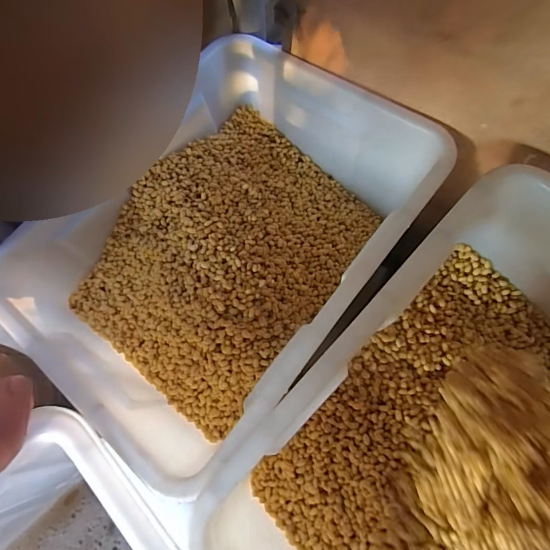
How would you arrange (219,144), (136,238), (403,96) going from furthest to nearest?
(219,144) > (136,238) > (403,96)

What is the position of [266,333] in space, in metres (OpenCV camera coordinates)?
(-0.015, 0.088, 0.578)

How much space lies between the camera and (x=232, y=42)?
67.1 cm

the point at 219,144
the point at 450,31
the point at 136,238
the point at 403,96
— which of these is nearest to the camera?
the point at 450,31

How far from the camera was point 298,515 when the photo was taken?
571 millimetres

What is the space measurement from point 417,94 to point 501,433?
0.448m

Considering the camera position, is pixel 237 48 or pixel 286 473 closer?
pixel 286 473

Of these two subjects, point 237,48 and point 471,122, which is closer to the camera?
point 471,122

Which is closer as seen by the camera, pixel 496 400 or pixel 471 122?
pixel 496 400

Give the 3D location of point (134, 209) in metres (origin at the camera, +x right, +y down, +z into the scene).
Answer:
(-0.256, -0.120, 0.653)

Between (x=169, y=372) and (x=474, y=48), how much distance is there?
2.021ft

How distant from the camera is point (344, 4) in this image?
1.632 feet

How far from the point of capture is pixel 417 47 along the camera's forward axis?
1.573 feet

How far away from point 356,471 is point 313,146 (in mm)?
574

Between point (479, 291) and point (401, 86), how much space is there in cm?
34.8

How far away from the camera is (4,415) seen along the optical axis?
1.372 ft

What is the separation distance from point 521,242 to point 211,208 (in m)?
0.481

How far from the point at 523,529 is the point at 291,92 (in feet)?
2.266

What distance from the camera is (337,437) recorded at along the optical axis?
558mm

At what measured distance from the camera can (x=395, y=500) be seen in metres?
0.493

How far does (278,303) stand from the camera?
0.603m

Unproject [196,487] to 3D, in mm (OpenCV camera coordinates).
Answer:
(-86, 227, 417)

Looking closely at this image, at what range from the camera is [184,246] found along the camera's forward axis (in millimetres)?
612
